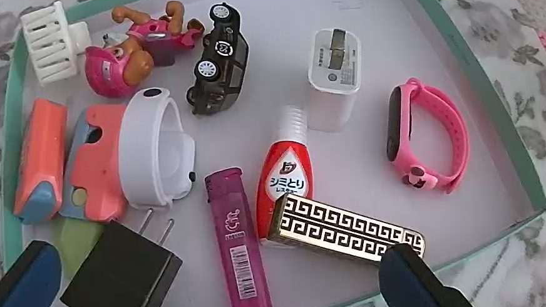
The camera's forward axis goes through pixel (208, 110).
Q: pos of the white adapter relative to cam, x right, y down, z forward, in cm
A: (5.9, -2.6, 18.3)
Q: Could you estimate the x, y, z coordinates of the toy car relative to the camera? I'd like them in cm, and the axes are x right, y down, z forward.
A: (0.2, -3.9, 21.1)
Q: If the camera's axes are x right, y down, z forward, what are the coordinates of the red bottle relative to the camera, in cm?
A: (3.4, 2.2, 18.6)
